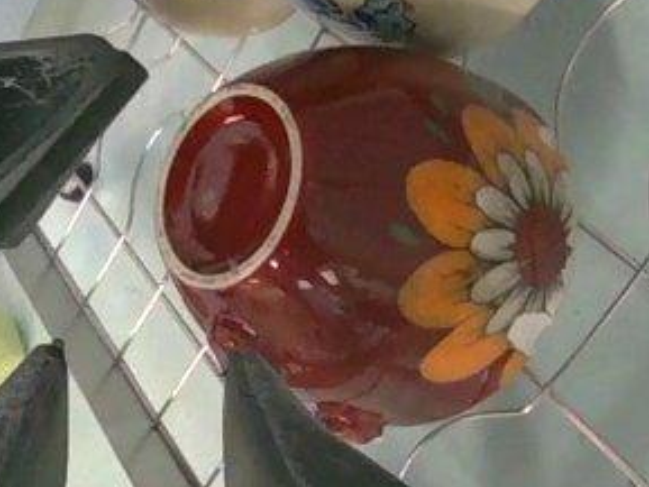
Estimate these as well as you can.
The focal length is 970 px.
The distance between the camera and the dark red mug at (360, 232) comes out to 23.6 cm.
The distance between the camera and pixel (533, 427) comes out to 33.2 cm.
The distance between the camera and pixel (95, 28) comes out to 54.3 cm.
The distance between the camera and pixel (468, 187) comes out to 24.5 cm.
